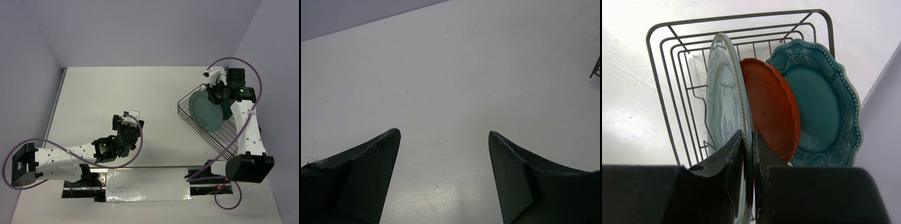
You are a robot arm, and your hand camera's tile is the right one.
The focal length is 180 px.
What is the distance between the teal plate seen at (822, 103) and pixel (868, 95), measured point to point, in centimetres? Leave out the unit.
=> 25.0
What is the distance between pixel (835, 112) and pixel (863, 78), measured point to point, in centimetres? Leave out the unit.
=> 23.7
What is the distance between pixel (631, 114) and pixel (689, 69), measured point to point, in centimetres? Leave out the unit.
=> 13.7
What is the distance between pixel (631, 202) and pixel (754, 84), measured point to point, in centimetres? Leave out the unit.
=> 24.1
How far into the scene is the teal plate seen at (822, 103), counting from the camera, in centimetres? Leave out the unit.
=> 24.2
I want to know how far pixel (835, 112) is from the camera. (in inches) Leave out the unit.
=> 9.0
